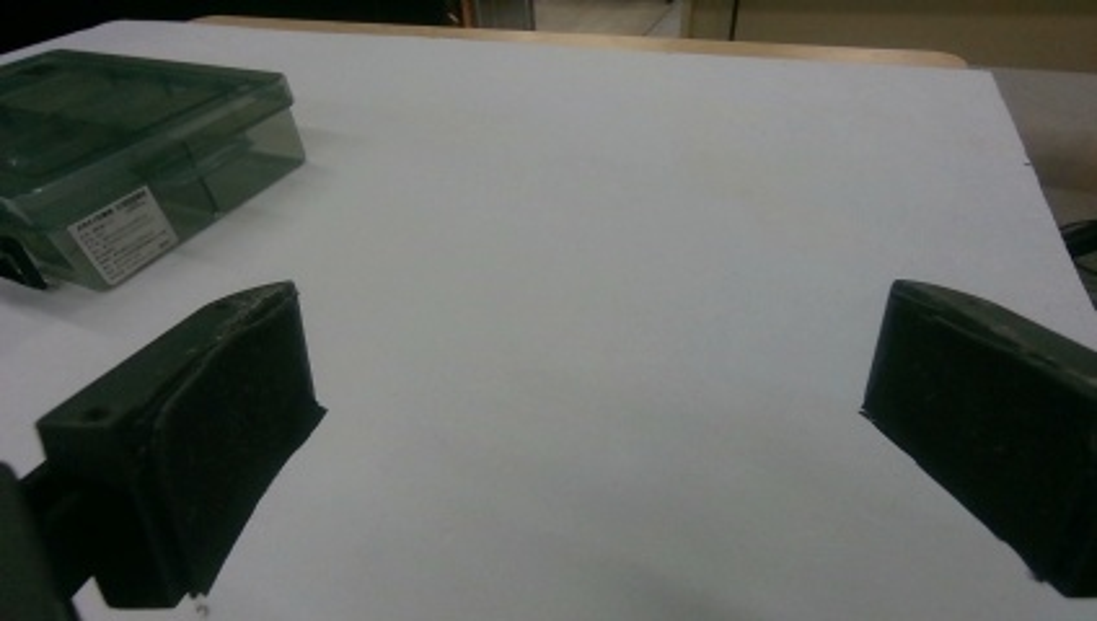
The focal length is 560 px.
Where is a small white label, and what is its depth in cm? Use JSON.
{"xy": [122, 236], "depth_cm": 23.2}
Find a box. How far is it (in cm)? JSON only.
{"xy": [146, 141], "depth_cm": 23.3}
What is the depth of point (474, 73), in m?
0.406
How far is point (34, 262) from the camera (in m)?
0.233
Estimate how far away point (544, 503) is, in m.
0.149
